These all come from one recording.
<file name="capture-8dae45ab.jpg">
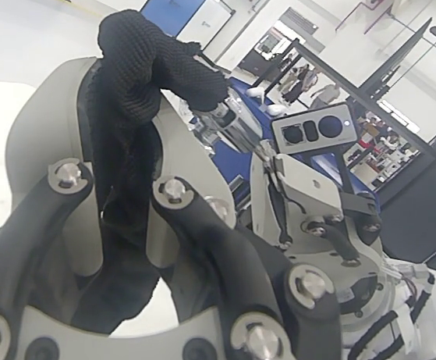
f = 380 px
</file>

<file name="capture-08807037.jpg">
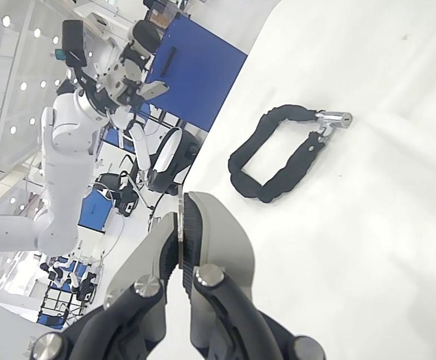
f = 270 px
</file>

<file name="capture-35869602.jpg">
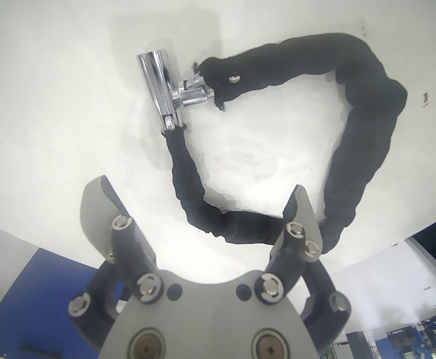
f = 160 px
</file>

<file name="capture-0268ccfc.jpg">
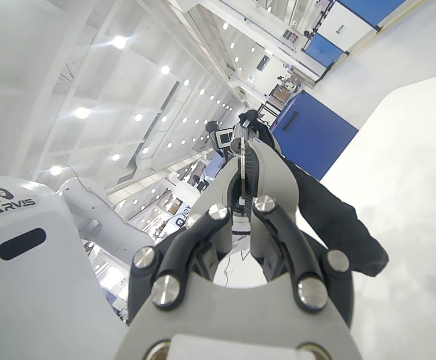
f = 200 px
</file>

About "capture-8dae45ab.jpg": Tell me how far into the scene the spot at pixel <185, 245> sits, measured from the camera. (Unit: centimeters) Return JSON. {"result_cm": 9.7}
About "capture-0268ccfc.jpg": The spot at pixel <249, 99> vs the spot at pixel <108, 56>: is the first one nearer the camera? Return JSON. {"result": false}
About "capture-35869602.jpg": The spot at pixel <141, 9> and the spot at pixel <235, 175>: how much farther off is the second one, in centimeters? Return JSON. {"result_cm": 7.2}
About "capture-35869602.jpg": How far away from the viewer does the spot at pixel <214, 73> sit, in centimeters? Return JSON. {"result_cm": 9.3}
